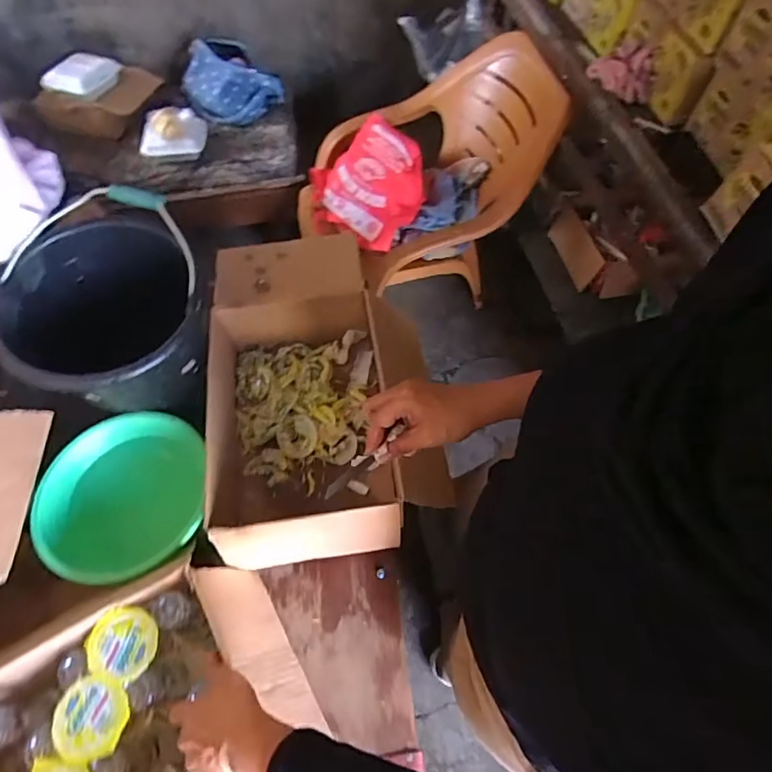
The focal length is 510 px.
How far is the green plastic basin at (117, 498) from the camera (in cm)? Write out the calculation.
Edges: (31, 503), (205, 502)
Real span ~ 25.5 cm
Span in the image = sqrt((205 - 31)**2 + (503 - 502)**2) = 174 px
Distance from the camera = focal length * real span / span in the image = 510 * 25.5 / 174 = 74.7 cm
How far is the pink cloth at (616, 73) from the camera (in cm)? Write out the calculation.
Edges: (586, 73), (654, 73)
Real span ~ 14.9 cm
Span in the image = 654 - 586 = 68 px
Distance from the camera = focal length * real span / span in the image = 510 * 14.9 / 68 = 111.8 cm
